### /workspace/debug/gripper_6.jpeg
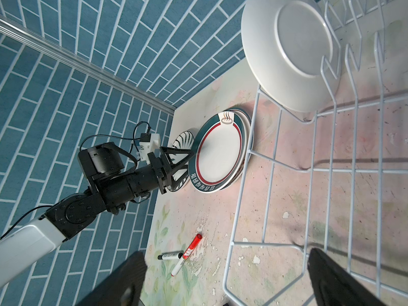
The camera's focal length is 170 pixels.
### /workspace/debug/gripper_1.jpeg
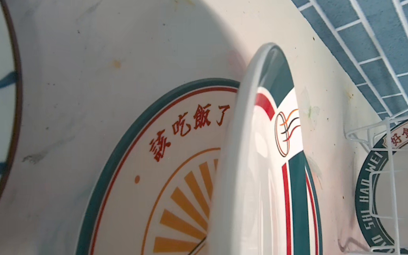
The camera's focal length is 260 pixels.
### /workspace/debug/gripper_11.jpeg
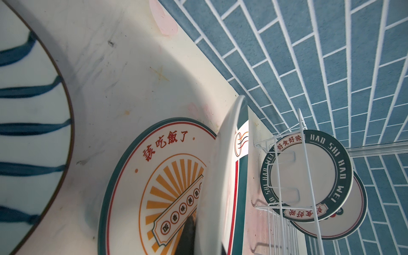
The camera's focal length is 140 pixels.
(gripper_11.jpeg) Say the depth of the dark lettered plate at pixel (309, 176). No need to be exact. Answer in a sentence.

The distance from the camera to the dark lettered plate at pixel (309, 176) is 25 centimeters.

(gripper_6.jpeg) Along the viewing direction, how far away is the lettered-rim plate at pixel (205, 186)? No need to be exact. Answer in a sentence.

The estimated depth of the lettered-rim plate at pixel (205, 186) from the camera is 42 centimeters.

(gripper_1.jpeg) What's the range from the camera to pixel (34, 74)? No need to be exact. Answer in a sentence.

From where the picture was taken, pixel (34, 74) is about 12 centimeters away.

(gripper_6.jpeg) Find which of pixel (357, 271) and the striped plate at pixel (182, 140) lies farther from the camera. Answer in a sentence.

Measured from the camera, the farther of pixel (357, 271) and the striped plate at pixel (182, 140) is the striped plate at pixel (182, 140).

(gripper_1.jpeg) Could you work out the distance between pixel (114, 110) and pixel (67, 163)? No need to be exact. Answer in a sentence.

Pixel (114, 110) and pixel (67, 163) are 3 centimeters apart.

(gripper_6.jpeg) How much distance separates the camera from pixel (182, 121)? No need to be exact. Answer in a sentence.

Pixel (182, 121) lies at roughly 74 centimeters from the camera.

